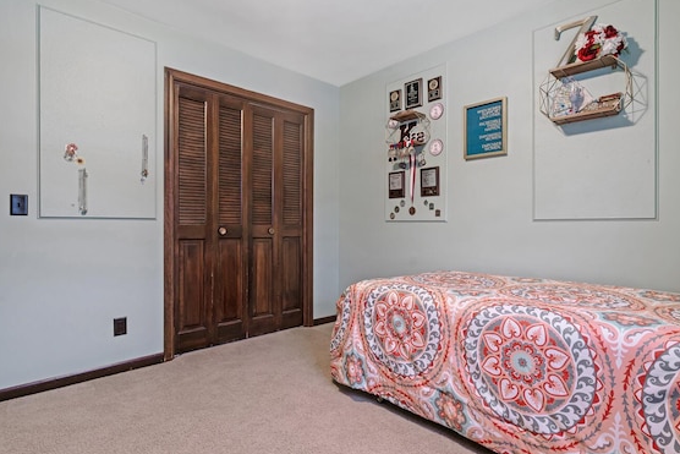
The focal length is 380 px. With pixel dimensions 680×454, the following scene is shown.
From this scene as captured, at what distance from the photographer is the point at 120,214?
2.65 metres

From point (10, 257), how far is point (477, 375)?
2599 mm

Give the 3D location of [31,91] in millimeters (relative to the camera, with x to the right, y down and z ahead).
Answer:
(-1795, -790, 2326)

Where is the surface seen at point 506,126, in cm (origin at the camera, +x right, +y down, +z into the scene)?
(118, -70, 261)

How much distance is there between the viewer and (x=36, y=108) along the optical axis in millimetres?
2341

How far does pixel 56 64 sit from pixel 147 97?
0.51 m

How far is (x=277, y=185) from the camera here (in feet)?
11.6

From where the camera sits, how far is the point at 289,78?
3592mm

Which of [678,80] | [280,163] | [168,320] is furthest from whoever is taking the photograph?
[280,163]

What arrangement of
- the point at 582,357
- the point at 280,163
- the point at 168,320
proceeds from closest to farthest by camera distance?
the point at 582,357, the point at 168,320, the point at 280,163

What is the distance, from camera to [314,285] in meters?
3.80

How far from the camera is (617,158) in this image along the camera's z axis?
2112 mm

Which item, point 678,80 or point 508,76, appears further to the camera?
point 508,76

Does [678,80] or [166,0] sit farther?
[166,0]

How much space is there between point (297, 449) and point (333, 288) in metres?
2.34

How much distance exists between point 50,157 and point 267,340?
6.57 feet

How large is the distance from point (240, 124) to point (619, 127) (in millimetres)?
2734

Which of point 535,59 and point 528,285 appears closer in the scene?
point 528,285

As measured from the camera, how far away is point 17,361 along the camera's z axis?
2.27 metres

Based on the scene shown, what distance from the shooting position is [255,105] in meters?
3.38

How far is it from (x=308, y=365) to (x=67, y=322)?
1.54 metres

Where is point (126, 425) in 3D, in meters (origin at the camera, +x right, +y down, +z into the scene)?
(-1.04, 0.98, 1.90)

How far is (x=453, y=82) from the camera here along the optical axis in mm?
2952
